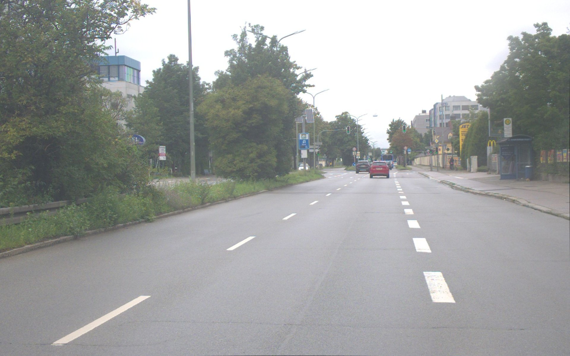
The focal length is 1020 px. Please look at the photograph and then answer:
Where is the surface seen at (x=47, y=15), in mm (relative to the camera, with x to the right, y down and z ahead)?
(-4639, -3104, 20044)

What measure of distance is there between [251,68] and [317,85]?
679cm

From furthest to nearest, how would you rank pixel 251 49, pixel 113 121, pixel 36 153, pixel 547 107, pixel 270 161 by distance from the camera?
1. pixel 547 107
2. pixel 251 49
3. pixel 270 161
4. pixel 113 121
5. pixel 36 153

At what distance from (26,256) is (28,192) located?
7.53ft

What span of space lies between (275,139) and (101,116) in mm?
33232

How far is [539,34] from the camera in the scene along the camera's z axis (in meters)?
56.5

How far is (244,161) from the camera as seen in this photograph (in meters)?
51.6

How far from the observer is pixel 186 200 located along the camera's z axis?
2870 cm

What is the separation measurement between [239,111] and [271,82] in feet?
7.45

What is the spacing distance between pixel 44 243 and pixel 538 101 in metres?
43.3

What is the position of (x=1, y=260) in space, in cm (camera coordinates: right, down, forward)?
(-422, 129, 1527)

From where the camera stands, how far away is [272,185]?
4999 centimetres

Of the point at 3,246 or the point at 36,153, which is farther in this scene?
the point at 36,153

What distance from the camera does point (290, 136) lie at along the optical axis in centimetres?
5841

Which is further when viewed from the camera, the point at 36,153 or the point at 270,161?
the point at 270,161

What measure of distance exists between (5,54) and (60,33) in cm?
172

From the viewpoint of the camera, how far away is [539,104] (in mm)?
58502

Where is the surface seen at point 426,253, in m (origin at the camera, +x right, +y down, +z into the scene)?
(2.35, 1.28, 16.66)

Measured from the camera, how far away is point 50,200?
1918 cm

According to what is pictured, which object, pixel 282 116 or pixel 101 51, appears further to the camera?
pixel 282 116

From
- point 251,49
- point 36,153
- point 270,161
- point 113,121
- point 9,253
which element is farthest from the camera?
point 251,49

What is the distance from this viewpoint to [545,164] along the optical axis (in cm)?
6031

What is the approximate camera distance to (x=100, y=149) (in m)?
22.6
